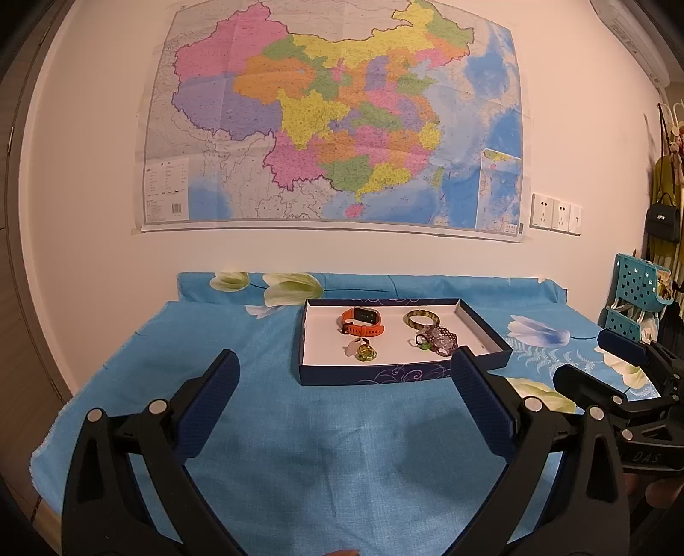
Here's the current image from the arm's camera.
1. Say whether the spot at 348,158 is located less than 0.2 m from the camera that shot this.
no
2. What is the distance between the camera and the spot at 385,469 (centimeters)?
18.7 cm
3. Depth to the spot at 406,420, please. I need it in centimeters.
24.5 cm
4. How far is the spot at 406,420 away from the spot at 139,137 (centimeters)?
75.2 cm
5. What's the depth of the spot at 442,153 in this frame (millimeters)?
480 mm
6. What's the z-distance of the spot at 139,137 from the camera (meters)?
0.414 m
